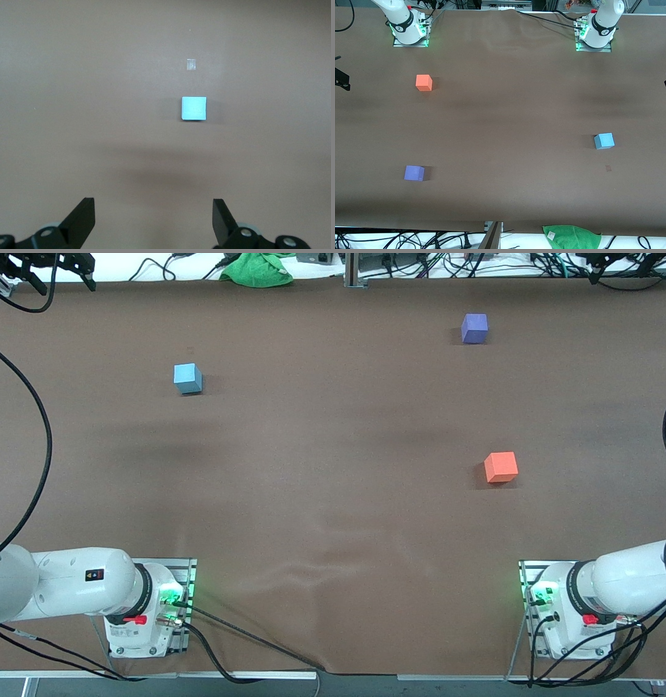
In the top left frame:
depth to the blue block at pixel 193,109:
533 mm.
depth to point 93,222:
155 mm.
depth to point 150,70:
578 mm.
